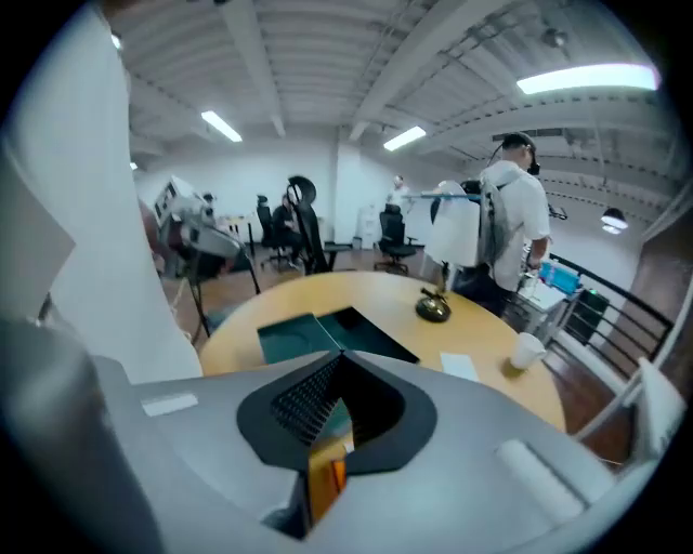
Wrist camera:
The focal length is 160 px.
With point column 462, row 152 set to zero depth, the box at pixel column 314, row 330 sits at -3.0 metres.
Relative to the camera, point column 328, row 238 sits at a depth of 4.4 metres.
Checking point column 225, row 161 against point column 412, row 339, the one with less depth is point column 412, row 339.
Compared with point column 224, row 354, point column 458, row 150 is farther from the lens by 3.0 metres.
